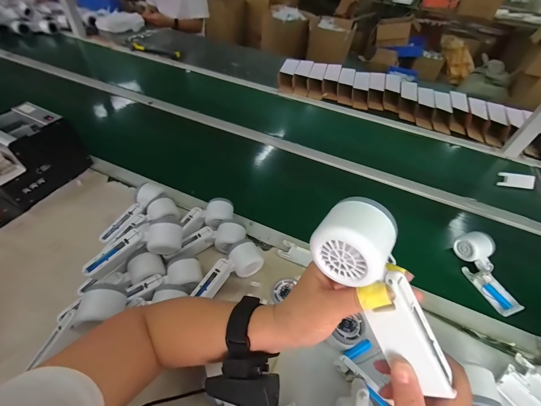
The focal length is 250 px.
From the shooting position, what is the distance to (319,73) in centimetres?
103.0

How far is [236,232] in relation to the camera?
512 millimetres

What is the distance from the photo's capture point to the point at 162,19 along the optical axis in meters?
1.34

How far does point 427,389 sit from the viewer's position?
20.6 cm

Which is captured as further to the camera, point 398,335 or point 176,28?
point 176,28

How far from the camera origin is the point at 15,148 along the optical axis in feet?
1.58

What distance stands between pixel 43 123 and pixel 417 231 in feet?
3.71

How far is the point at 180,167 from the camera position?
1116mm

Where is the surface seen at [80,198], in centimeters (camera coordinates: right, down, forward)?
(-43.3, -1.0, 57.9)

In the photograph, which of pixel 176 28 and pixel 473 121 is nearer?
pixel 473 121

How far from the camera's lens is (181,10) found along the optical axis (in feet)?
4.82

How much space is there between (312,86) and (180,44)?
0.96 m

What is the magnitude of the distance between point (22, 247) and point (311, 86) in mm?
1000

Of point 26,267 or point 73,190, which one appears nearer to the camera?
point 26,267

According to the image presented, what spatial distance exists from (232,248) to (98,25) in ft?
4.42

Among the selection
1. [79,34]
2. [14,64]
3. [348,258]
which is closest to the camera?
[348,258]

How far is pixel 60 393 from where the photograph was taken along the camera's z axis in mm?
199

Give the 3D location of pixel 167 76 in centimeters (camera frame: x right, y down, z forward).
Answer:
(-73.7, -90.4, 181.4)

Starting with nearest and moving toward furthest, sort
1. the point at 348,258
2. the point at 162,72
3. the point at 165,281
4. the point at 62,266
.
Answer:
the point at 348,258 → the point at 165,281 → the point at 62,266 → the point at 162,72

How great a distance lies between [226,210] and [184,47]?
1.42 meters

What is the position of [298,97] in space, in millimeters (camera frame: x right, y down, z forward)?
(115, -424, 1026)

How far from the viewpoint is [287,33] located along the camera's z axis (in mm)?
2150

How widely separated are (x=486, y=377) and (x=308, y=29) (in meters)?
2.40
